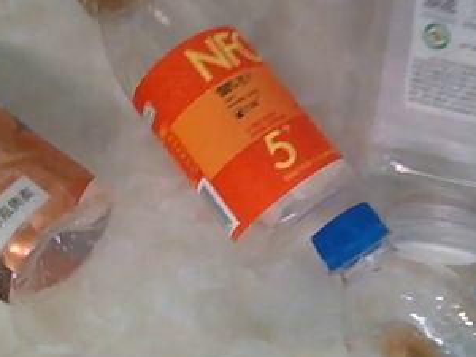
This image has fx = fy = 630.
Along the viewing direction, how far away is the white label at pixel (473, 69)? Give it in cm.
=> It's 27.4 centimeters away.
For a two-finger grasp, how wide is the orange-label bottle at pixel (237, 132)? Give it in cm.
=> 7.4 centimeters
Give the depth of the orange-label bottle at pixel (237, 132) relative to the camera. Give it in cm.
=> That's 24.3 centimeters.
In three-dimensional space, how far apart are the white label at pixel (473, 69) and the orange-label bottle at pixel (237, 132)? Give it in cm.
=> Somewhere around 11.0 centimeters.
